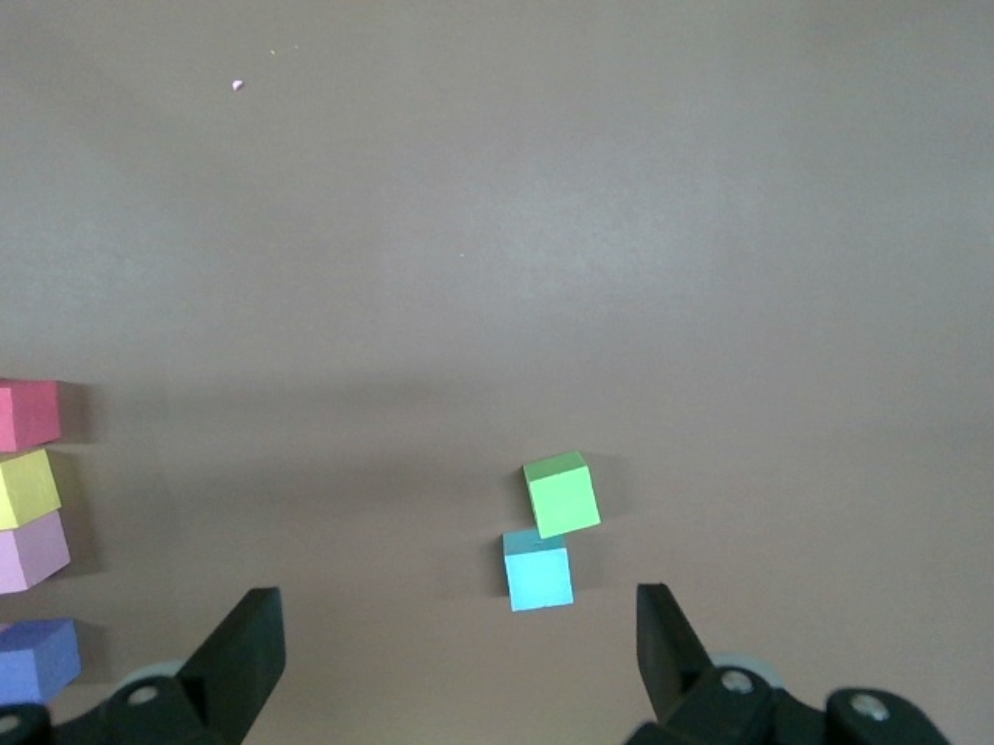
Which way should someone move the red block at (28,402) so it appears centred left-to-right in the photo, with the camera unchanged?
(A) left
(B) right
=> (B) right
Against the red block at (28,402), is the light blue block at (536,562) positioned right or left in this shot?
(A) left
(B) right
=> (B) right
Can you tell me if the red block at (28,402) is right or left of the green cube at (561,488) in this shot?
(A) right
(B) left
=> (B) left
Would the gripper, opening to 50 mm, be too small for the light blue block at (536,562)?
(A) No
(B) Yes
=> (B) Yes
